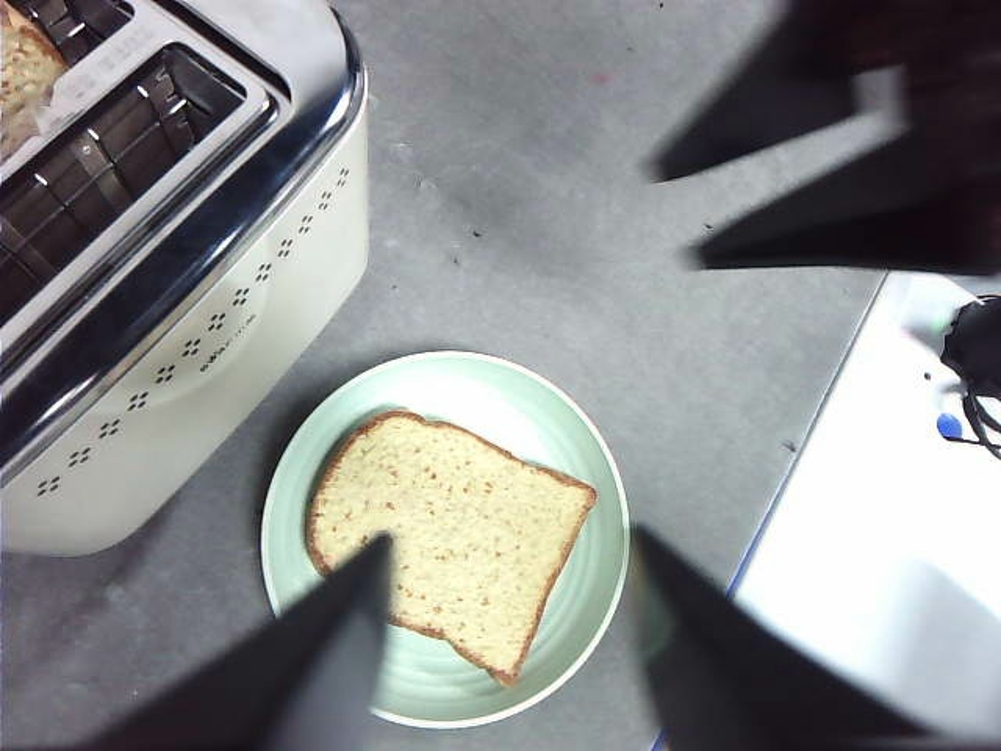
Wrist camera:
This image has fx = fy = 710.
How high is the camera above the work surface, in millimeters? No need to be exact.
422 millimetres.
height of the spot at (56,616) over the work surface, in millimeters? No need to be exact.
0 millimetres.
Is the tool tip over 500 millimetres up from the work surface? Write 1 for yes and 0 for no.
0.
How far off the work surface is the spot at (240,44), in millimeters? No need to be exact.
187 millimetres.
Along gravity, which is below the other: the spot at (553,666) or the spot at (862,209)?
The spot at (553,666).
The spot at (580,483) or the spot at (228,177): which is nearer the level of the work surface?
The spot at (580,483).
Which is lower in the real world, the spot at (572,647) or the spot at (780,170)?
The spot at (780,170).
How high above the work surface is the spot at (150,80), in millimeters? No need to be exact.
173 millimetres.
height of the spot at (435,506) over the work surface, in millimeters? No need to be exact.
29 millimetres.
